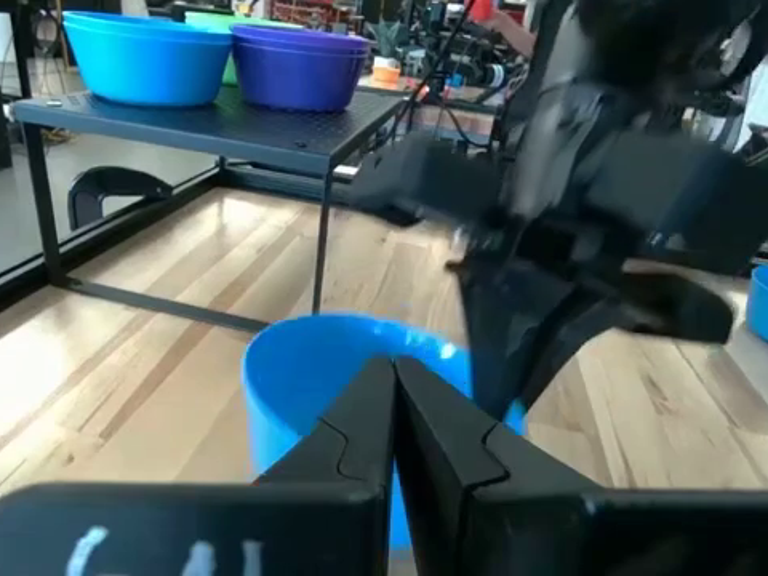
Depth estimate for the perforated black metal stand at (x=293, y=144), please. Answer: approximately 32.4 centimeters
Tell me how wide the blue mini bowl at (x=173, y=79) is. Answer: approximately 5.0 centimeters
